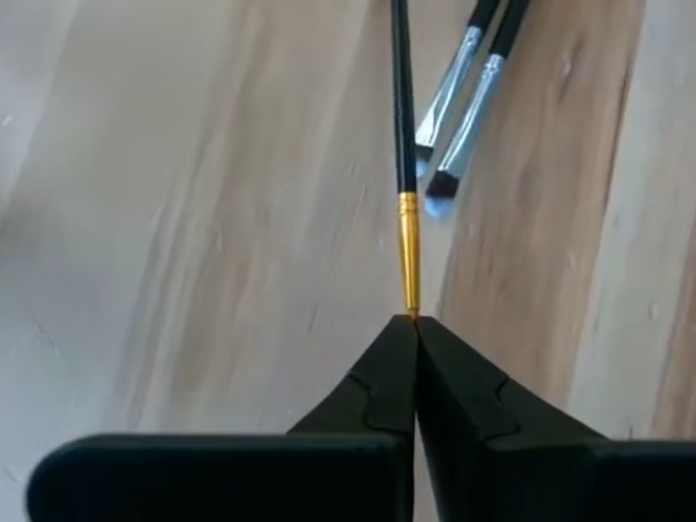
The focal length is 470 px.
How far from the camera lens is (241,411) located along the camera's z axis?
13.7 centimetres

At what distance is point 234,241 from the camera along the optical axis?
0.469 feet

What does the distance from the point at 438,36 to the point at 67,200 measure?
12.6 centimetres

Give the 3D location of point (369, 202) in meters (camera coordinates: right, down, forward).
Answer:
(0.007, -0.018, 0.143)

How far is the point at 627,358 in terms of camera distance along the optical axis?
13.5 centimetres

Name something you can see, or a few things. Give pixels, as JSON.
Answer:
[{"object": "thin black-handled brush", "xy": [402, 160]}]

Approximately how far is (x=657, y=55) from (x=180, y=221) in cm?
16.0

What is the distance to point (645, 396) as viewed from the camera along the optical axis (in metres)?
0.134

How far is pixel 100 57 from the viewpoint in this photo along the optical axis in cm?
15.1

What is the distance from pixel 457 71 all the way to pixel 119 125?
0.106 meters

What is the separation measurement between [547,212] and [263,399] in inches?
4.01

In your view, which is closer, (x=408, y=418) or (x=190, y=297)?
(x=408, y=418)

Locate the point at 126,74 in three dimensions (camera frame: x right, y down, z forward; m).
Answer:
(-0.069, -0.059, 0.150)

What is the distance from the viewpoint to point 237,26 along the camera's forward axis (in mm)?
151

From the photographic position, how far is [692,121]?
5.65 inches

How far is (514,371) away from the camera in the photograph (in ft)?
0.446

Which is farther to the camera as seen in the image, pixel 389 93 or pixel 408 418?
pixel 389 93

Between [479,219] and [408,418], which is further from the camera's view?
[479,219]
